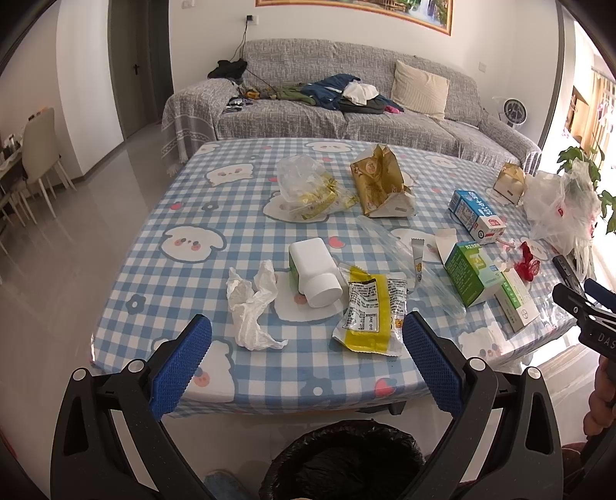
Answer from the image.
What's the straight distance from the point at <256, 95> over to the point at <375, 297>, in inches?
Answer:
It's about 56.6 in.
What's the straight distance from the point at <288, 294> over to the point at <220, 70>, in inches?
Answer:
It's about 66.7 in.
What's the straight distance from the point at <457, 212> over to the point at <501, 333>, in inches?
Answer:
It's about 9.5 in.
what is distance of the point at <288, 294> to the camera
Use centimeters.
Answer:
Roughly 26.0 cm from the viewpoint.
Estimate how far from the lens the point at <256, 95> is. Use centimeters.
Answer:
I'd say 119.5 cm.
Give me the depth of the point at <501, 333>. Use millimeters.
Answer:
Roughly 220 mm from the viewpoint.
